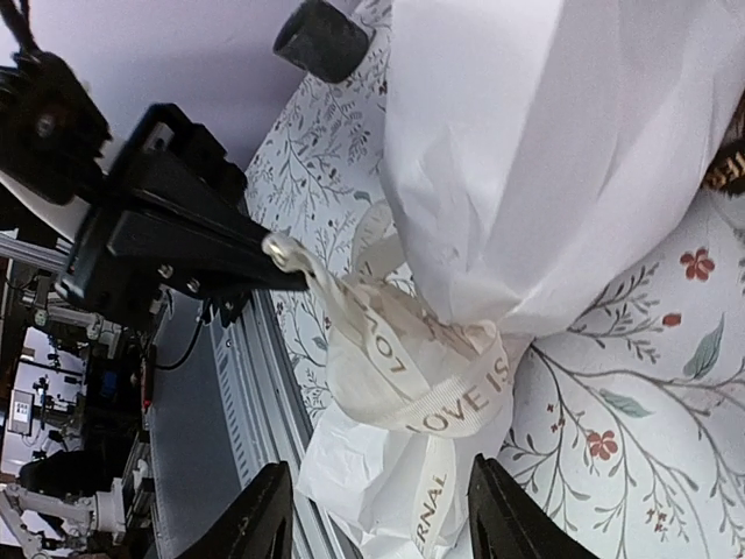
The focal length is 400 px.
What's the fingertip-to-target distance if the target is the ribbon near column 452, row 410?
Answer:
Around 6 centimetres, I'd say.
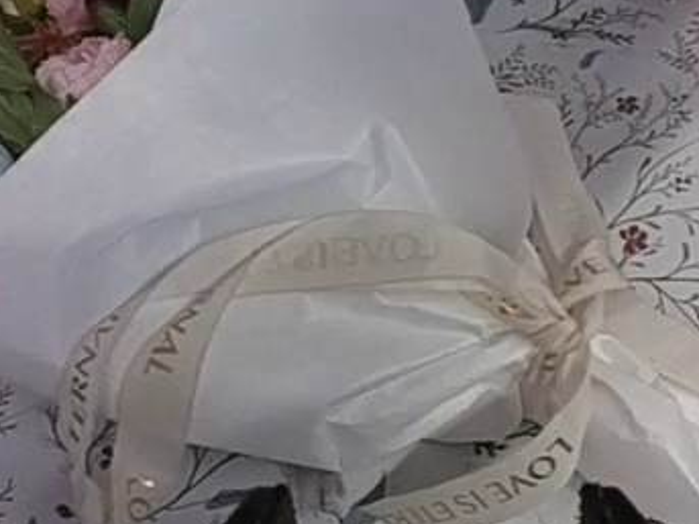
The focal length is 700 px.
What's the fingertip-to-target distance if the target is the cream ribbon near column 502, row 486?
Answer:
Around 14 centimetres, I'd say.
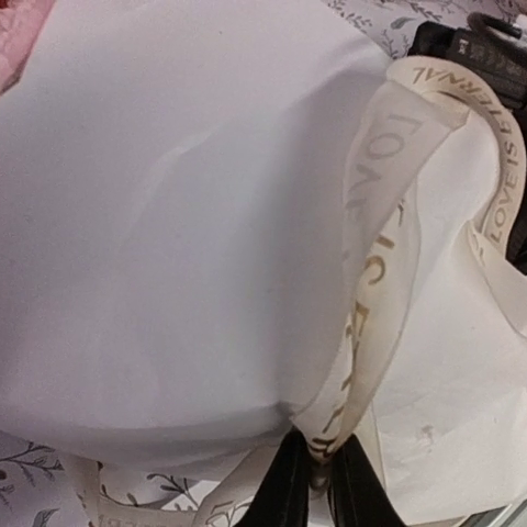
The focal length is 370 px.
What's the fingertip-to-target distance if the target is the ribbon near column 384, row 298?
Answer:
Around 5 centimetres, I'd say.
